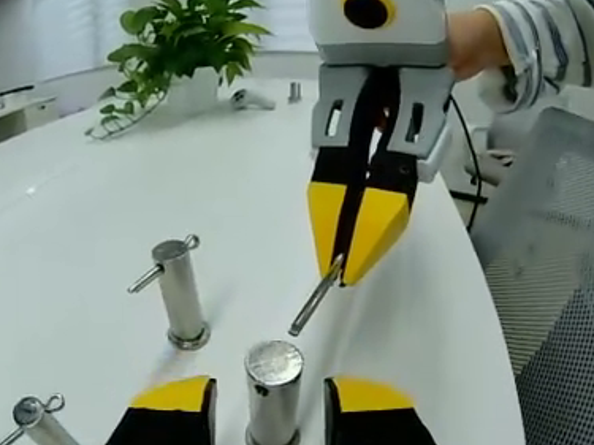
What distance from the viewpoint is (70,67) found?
265.7cm

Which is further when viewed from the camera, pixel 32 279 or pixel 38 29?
pixel 38 29

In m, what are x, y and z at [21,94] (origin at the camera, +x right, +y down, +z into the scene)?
(-2.867, -1.417, 2.471)

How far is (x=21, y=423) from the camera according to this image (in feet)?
0.218

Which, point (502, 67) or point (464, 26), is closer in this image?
point (464, 26)

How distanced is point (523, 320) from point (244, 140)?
1.698 ft

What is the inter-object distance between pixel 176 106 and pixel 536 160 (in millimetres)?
766

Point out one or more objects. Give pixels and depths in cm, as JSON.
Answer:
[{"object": "bare pin", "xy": [274, 395], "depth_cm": 10.2}]

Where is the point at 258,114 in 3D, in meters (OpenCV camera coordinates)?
(-0.093, -0.276, 0.826)

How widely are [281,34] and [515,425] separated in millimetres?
2551

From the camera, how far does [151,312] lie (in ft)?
0.674

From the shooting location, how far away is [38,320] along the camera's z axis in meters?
0.181

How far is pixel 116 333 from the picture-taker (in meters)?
0.185

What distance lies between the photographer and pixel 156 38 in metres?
0.672

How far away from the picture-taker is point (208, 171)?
1.451 feet

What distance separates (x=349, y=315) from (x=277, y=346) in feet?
0.376

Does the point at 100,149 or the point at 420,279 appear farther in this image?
the point at 100,149

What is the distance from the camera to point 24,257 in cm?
24.5
